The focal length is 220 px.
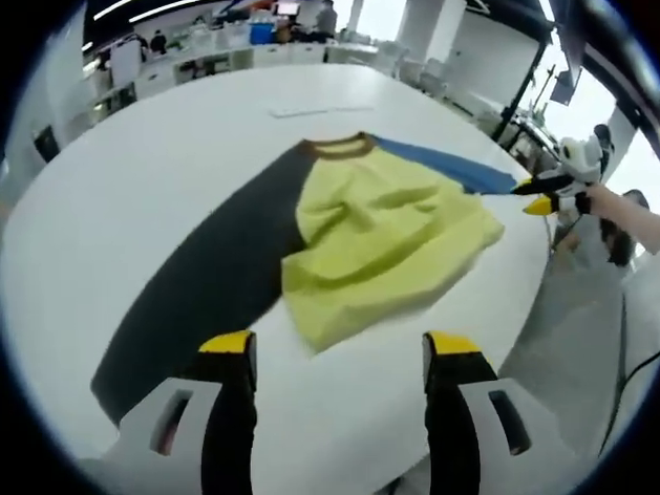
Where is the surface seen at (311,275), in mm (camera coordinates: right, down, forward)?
(-17, 24, 194)

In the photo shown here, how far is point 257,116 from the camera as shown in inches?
15.57

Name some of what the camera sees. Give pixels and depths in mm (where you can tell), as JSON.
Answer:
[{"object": "garment", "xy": [383, 231], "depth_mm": 234}, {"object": "table", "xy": [121, 152]}, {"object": "brown collar", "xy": [337, 148], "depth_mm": 344}, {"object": "dark grey sleeve", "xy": [203, 288], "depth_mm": 189}]

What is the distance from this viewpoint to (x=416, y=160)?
0.37 metres

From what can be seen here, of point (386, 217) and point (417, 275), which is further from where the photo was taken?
point (386, 217)

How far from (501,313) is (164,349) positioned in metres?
0.38

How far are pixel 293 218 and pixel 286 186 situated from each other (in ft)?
0.19

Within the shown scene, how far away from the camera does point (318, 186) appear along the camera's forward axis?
0.28 m

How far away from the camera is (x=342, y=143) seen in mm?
359

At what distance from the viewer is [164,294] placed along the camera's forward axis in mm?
177

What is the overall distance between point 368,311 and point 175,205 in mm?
271

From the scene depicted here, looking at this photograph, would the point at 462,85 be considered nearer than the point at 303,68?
No

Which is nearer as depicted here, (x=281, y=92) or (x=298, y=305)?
(x=298, y=305)

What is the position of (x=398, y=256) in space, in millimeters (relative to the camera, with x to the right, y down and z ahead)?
(72, 10, 229)

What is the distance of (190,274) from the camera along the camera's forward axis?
19.4cm

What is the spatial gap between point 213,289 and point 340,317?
12.2cm

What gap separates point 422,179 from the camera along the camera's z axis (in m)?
0.32

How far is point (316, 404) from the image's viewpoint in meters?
0.15
